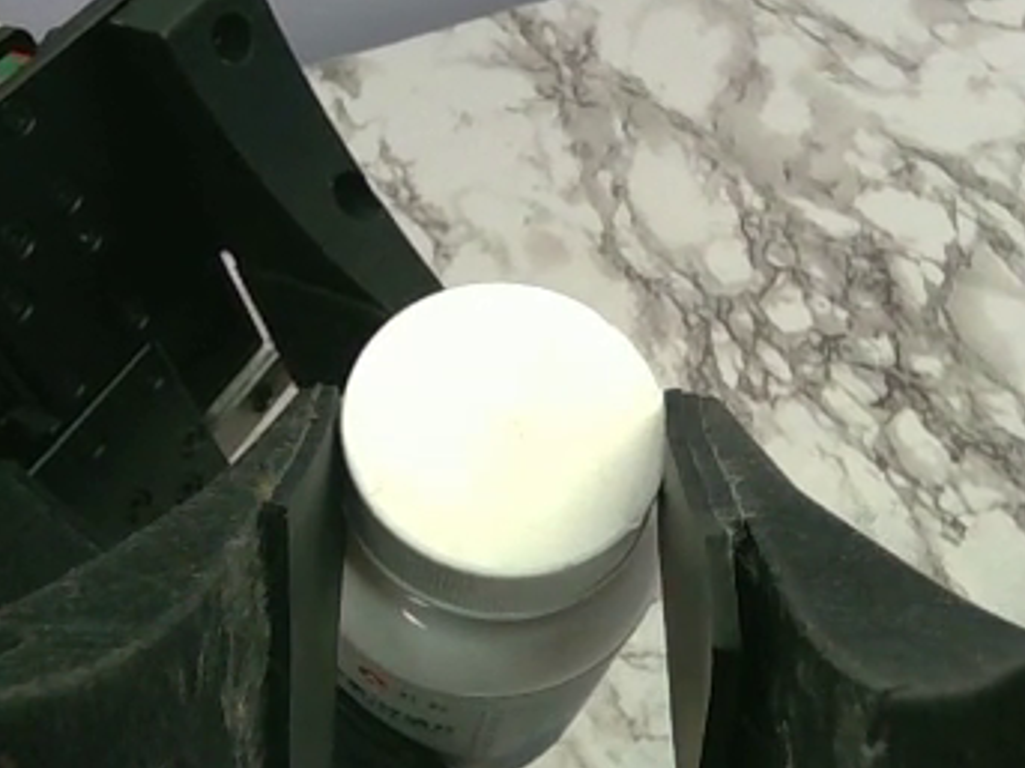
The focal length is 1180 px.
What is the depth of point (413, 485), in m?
0.13
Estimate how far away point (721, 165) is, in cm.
64.5
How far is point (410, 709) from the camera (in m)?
0.15
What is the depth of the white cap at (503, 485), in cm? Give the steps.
Physical size ≈ 4.0 cm
Endpoints: (503, 285), (503, 614)
Size in pixels = 614 - 285 = 329 px
Depth = focal length × physical size / size in pixels = 1180 × 4.0 / 329 = 14.3 cm
